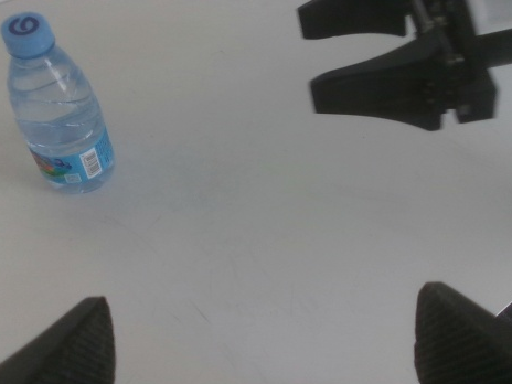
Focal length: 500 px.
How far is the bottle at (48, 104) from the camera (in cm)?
36.2
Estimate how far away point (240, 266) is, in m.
0.411
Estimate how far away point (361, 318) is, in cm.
38.9
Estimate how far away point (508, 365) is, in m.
0.082
